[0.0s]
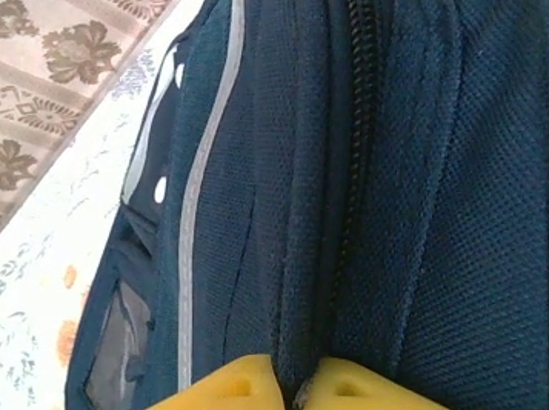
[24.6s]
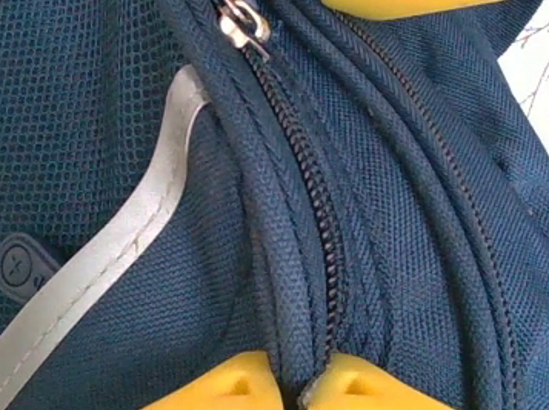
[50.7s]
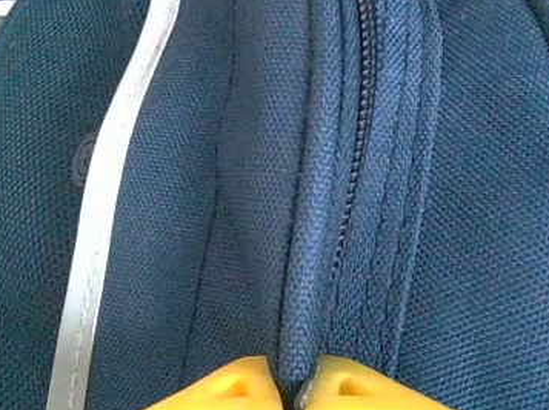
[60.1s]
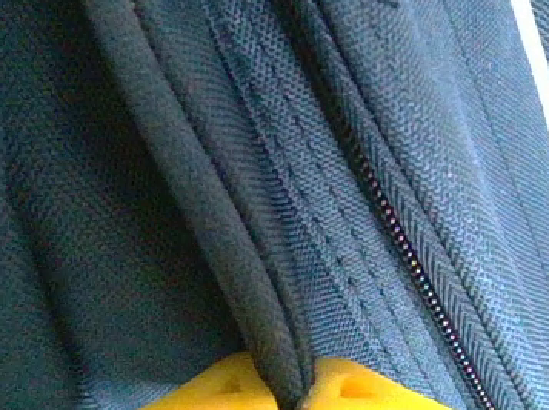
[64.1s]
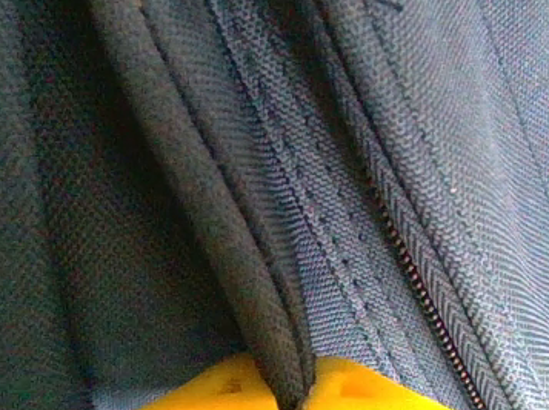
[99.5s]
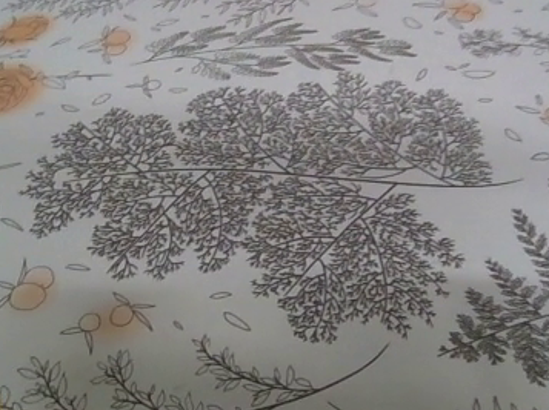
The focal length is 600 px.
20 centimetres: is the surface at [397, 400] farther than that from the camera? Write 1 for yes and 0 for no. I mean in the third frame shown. 0
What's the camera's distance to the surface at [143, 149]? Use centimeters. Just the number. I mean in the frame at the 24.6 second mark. 11.8
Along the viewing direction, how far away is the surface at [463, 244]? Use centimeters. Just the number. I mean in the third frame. 9.8
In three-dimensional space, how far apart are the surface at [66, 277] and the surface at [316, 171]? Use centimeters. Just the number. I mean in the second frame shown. 5.5
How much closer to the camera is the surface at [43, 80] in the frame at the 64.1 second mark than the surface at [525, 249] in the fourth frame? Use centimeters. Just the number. 4.2
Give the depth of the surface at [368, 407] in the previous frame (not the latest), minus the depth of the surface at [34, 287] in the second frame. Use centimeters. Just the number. -4.8
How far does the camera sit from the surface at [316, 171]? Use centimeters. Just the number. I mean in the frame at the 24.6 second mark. 9.8
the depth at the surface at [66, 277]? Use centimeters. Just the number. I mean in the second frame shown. 11.8
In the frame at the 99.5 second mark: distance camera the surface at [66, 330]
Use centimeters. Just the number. 17.2
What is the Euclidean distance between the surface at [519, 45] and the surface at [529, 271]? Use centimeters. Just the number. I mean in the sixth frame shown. 10.2
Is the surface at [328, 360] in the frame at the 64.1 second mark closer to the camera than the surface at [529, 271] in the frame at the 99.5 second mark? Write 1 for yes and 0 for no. 1
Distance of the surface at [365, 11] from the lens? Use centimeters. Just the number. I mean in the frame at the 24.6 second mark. 12.0
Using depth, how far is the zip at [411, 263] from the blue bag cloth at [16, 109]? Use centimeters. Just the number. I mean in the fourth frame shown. 6.5
